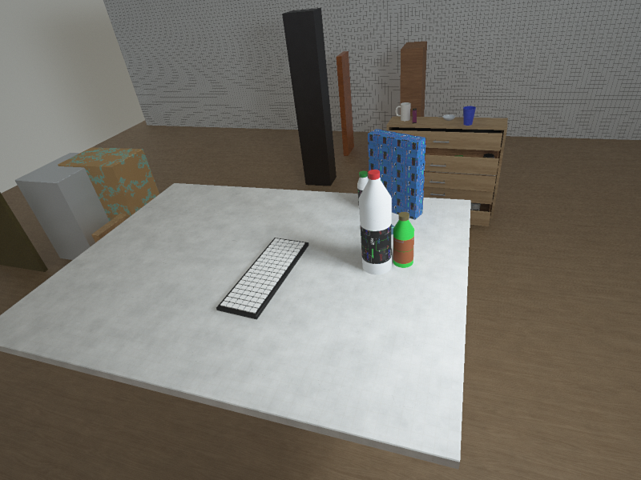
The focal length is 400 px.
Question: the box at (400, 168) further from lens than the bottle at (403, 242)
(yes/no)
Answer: Yes.

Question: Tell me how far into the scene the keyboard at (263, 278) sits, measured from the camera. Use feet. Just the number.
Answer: 3.9

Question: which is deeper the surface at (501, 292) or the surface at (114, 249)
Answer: surface at (501, 292)

